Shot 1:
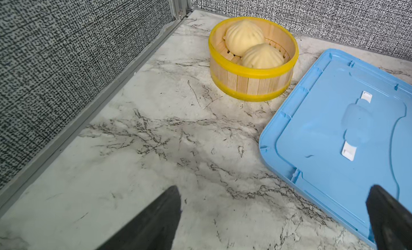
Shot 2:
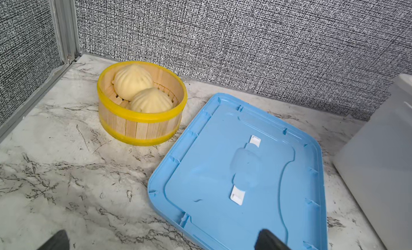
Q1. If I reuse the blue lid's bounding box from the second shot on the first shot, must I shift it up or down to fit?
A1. up

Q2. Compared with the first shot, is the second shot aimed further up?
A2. yes

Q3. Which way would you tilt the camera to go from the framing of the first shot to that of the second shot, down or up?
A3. up

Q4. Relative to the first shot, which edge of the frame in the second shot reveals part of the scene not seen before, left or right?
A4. right

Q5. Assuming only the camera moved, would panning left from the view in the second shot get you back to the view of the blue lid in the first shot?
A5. yes

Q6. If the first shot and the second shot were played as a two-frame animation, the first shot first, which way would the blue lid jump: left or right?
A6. left

